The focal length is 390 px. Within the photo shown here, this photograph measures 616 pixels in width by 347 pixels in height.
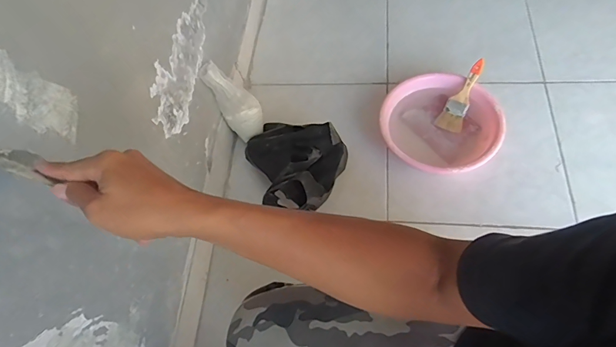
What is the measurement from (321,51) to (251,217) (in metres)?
0.954

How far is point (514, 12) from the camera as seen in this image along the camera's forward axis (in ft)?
3.729

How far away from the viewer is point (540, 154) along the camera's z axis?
3.043ft

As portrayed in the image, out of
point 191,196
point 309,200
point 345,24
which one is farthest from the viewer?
point 345,24

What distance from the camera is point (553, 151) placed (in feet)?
3.028

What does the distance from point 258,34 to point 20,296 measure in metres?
0.993

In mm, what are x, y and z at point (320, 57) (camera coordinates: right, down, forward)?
(38, -349, 1186)

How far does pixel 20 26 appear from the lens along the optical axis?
0.402 metres

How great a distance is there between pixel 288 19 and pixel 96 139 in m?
0.921

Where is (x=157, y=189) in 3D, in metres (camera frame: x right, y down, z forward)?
(-0.126, 0.014, 0.331)

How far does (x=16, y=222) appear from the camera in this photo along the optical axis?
39.8 centimetres

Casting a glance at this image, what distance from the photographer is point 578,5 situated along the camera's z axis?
1105 mm

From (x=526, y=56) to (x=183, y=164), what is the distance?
0.967 metres

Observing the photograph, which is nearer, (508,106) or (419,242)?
(419,242)

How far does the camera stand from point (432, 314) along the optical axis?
364 mm

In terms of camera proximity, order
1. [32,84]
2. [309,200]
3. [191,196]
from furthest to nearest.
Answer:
[309,200] > [32,84] > [191,196]

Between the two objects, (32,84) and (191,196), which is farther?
(32,84)

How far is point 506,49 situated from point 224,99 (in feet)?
2.625

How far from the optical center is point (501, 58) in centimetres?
111.0

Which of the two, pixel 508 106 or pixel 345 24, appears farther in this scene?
pixel 345 24

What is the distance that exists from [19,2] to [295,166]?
22.24 inches

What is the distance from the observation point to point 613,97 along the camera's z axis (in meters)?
0.967

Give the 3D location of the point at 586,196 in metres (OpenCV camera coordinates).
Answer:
(0.617, 0.051, 0.872)
